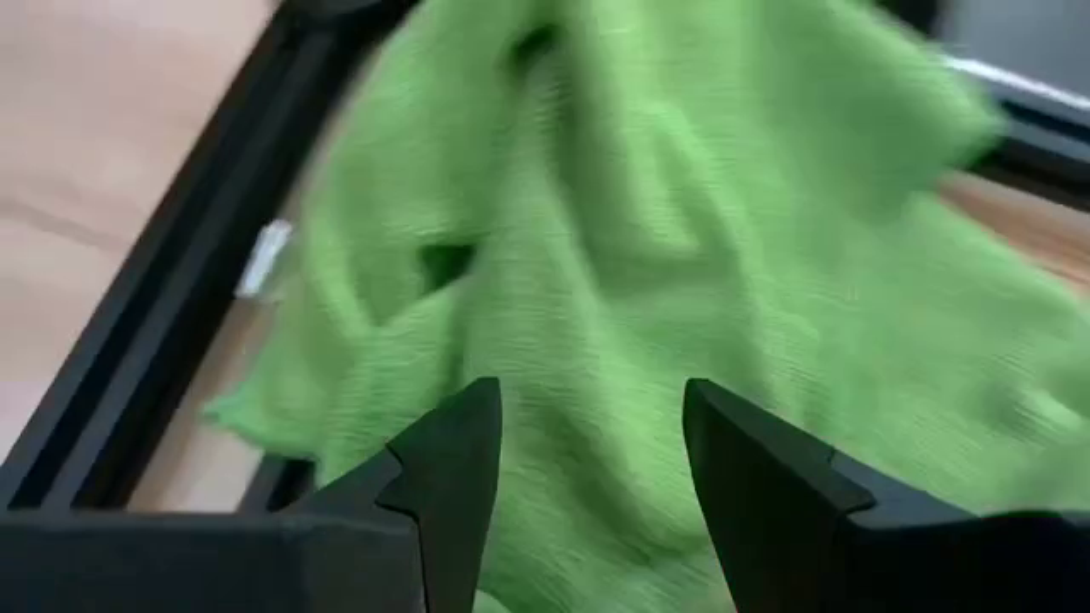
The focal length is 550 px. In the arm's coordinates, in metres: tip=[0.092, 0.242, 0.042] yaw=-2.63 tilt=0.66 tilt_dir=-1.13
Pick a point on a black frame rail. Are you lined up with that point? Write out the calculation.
Black frame rail: at (154, 341)
Going straight down, the gripper lands at: (571, 433)
Offset right in the picture ≈ -0.120 m
Offset up in the picture ≈ 0.024 m
Picture right, in the arm's axes = (cos(yaw), sin(yaw)) = (cos(-2.63), sin(-2.63)) = (-0.872, -0.490)
Picture up, in the arm's axes = (-sin(yaw), cos(yaw)) = (0.490, -0.872)
Move = offset right × picture right + offset up × picture up = -0.120 × (-0.872, -0.490) + 0.024 × (0.490, -0.872) = (0.116, 0.038) m
New position = tip + move = (0.092, 0.242) + (0.116, 0.038) = (0.208, 0.280) m
Length of the move = √(0.116² + 0.038²) = 0.122 m
Lined up (within 0.02 m)? 0.122 ≥ 0.02, so no
